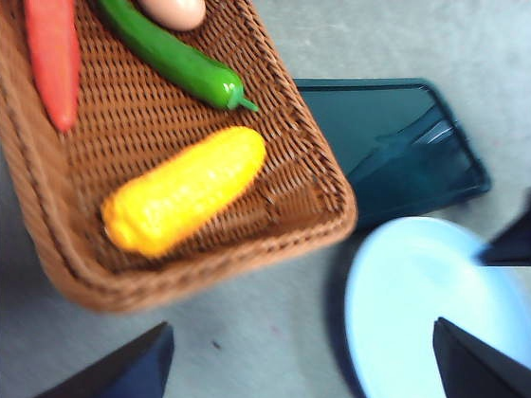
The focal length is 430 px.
teleop here, will the corn at (161, 206) fit between the pads at 20 mm open?
No.
